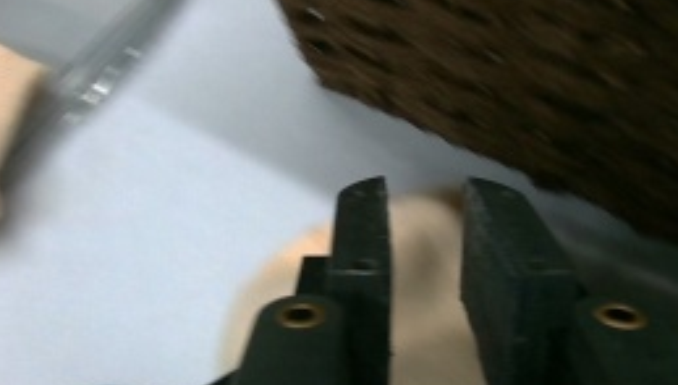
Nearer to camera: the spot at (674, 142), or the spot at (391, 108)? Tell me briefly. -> The spot at (674, 142), I think.
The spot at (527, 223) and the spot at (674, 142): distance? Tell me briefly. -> Around 51 millimetres, point to point.
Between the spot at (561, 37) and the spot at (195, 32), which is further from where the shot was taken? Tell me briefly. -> The spot at (195, 32), by depth.
